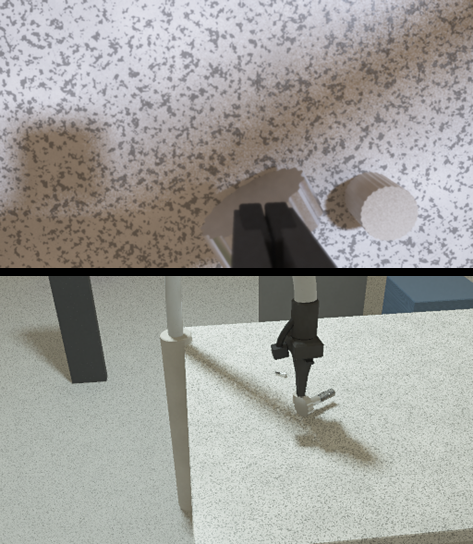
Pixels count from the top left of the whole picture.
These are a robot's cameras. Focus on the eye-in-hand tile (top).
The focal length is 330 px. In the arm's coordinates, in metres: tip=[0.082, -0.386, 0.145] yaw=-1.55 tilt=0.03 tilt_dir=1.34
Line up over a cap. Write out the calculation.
Cap: pixel (380, 206)
Where the gripper would land: (254, 178)
Error right in the picture: about 0.052 m
Error up in the picture: about -0.007 m
Picture right, in the arm's axes = (cos(yaw), sin(yaw)) = (cos(-1.55), sin(-1.55)) = (0.021, -1.000)
Picture up, in the arm's axes = (-sin(yaw), cos(yaw)) = (1.000, 0.021)
Move = error right * picture right + error up * picture up = 0.052 * (0.021, -1.000) + (-0.007) * (1.000, 0.021) = (-0.006, -0.052) m
Target = tip + move = (0.082, -0.386) + (-0.006, -0.052) = (0.076, -0.438) m
Distance to move = sqrt((-0.006)^2 + (-0.052)^2) = 0.052 m
Lined up to begin with (within 0.02 m)? 0.052 >= 0.02, so no
